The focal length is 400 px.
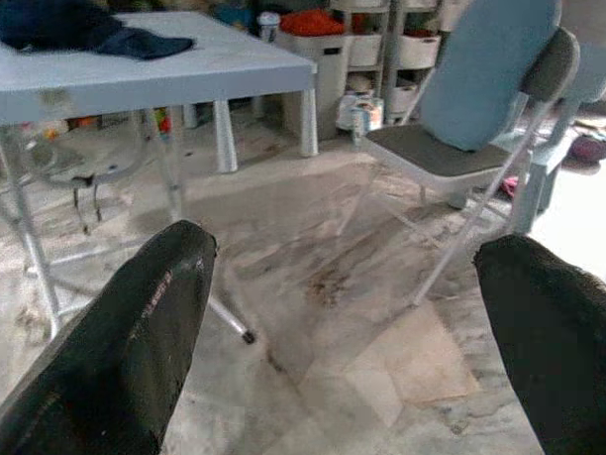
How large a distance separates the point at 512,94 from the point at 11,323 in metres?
1.463

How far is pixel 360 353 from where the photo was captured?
1.041 metres

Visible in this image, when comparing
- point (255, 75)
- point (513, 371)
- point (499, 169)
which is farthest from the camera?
point (499, 169)

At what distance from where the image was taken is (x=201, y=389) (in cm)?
94.1

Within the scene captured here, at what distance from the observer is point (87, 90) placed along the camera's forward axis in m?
0.498

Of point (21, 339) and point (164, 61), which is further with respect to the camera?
point (21, 339)

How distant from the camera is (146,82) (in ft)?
1.726

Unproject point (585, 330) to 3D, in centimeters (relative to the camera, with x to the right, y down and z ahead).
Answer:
(4.6, 1.7, 6.4)

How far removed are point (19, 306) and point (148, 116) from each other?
66.2cm

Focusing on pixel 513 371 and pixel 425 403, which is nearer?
pixel 513 371

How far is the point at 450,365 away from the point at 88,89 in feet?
3.207

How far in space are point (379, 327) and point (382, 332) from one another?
1.8cm

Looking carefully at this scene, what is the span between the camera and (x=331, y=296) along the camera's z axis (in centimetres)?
120.7

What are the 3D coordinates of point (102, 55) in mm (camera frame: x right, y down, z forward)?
(-310, -266, 621)

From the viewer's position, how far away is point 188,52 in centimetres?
67.4

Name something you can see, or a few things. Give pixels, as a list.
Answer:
- folding chair (437, 155)

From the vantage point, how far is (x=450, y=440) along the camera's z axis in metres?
0.876

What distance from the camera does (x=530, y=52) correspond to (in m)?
0.996
